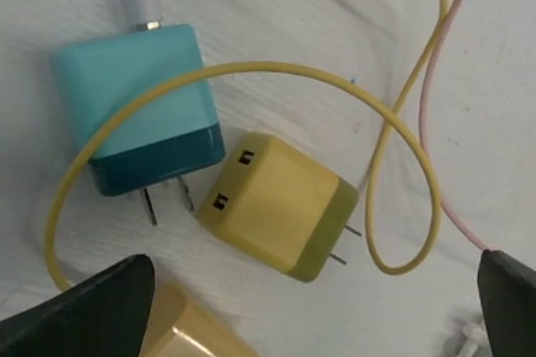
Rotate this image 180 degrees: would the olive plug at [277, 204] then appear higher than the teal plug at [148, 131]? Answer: yes
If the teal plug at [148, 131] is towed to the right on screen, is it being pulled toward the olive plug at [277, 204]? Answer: yes
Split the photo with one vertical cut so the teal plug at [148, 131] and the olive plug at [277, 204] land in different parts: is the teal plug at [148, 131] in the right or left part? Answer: left
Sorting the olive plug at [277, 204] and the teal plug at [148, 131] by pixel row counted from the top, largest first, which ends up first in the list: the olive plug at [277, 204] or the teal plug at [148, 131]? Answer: the olive plug
